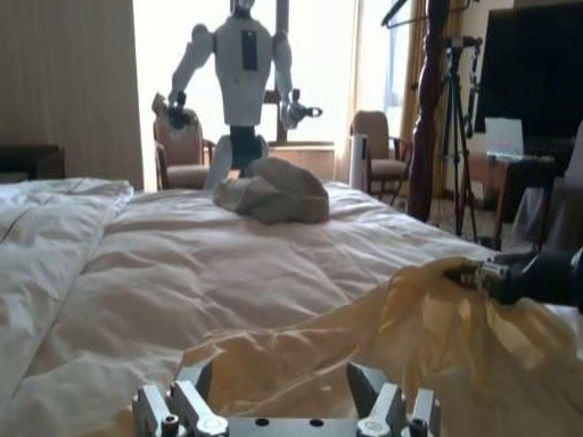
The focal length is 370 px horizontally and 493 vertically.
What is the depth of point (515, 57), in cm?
385.0
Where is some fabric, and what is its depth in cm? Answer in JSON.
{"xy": [278, 192], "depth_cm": 125.6}
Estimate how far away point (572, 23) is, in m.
3.533
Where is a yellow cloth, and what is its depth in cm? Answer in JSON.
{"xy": [503, 370], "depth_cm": 44.8}
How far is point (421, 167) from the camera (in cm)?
150.1
